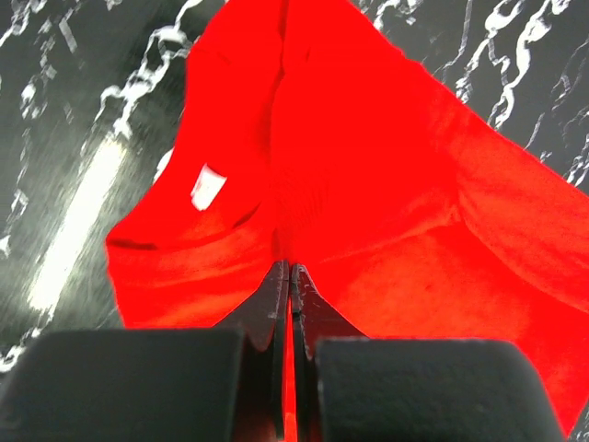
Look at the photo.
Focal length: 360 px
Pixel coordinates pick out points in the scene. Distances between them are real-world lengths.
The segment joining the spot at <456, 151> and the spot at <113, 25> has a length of 0.279 meters.
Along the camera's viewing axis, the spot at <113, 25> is 0.232 meters out.
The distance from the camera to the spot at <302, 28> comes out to 0.258 meters.
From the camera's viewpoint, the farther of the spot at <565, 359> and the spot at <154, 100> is the spot at <565, 359>.
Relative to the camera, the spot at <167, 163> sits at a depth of 0.263 meters.
